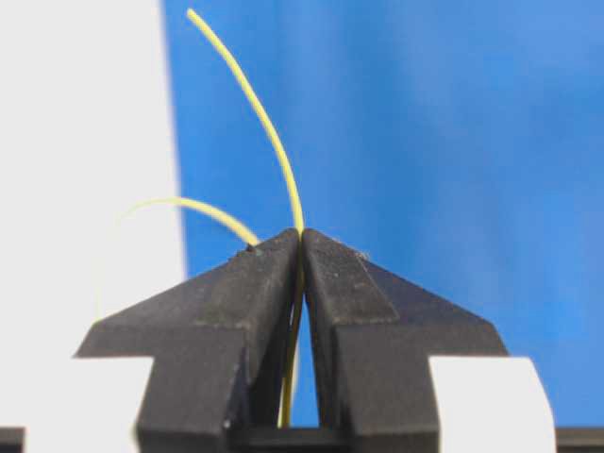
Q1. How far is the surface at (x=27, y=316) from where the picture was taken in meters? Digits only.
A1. 0.250

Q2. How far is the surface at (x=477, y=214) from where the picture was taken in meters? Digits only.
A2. 0.275

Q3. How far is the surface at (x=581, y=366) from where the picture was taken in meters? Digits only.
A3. 0.275

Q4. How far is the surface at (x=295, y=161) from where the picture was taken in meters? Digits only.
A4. 0.272

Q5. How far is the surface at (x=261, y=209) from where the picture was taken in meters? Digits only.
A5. 0.269

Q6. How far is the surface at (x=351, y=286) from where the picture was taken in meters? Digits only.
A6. 0.100

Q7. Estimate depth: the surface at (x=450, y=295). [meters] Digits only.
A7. 0.273

